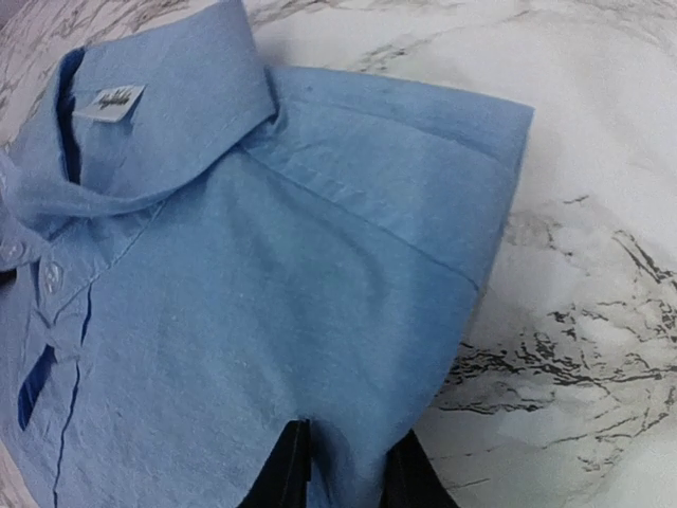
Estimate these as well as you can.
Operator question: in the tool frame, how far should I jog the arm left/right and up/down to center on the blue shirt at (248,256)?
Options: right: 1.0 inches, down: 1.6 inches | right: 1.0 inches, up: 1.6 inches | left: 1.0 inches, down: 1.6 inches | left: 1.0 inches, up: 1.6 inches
left: 1.0 inches, up: 1.6 inches
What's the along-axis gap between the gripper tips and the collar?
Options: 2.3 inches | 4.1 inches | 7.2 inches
2.3 inches
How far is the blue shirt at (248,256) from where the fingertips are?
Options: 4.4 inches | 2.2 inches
2.2 inches
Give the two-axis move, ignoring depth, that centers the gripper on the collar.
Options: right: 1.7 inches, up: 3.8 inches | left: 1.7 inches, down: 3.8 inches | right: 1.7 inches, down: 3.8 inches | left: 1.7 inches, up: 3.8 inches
left: 1.7 inches, up: 3.8 inches
